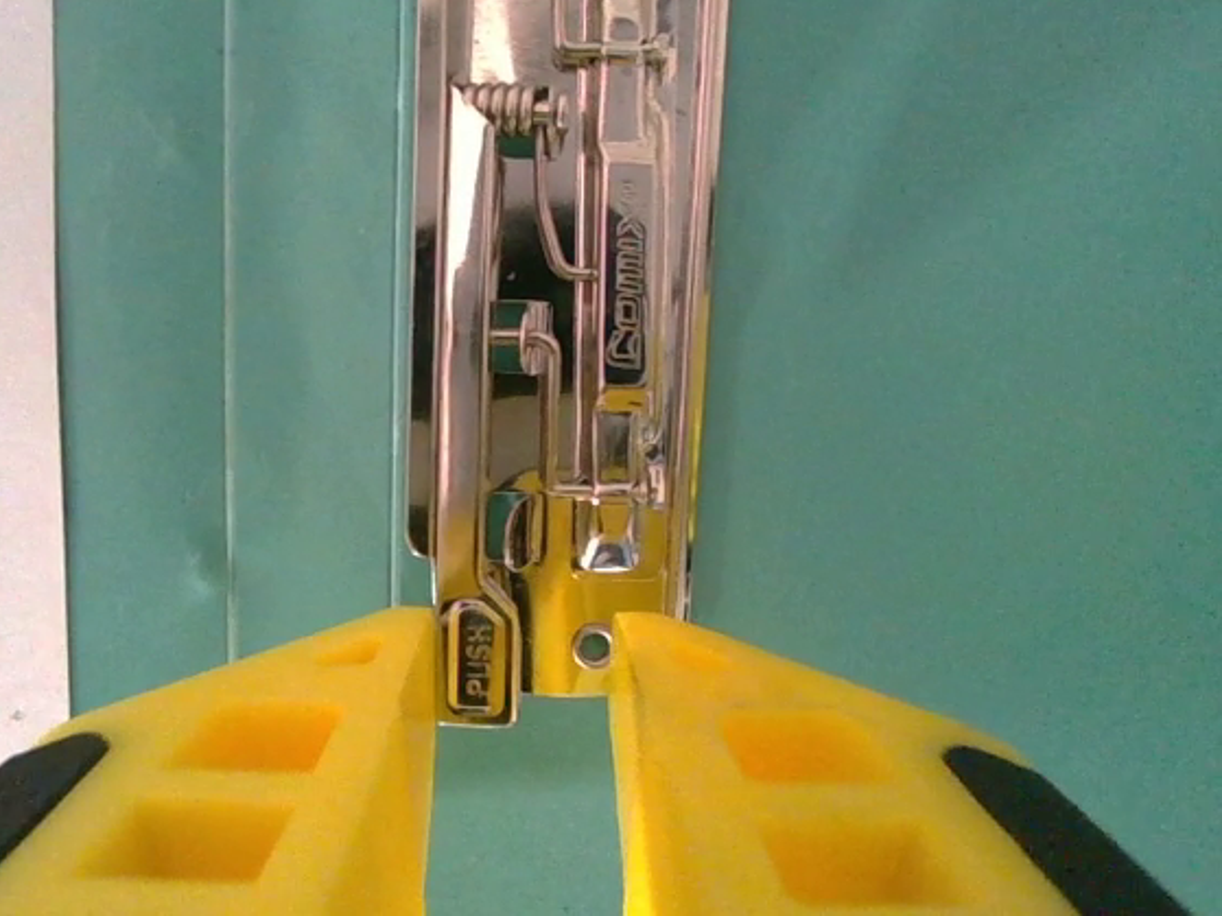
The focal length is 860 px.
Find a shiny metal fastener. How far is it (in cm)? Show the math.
Location: (569, 47)
Endpoints: (413, 292), (706, 298)
Size in the image = √((706 − 413)² + (298 − 292)²) = 293 px
Actual size ≈ 3.3 cm
Distance = focal length × actual size ÷ size in the image = 860 × 3.3 ÷ 293 = 9.7 cm
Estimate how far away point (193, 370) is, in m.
0.100
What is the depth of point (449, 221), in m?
0.093
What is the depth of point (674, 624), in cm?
8.6
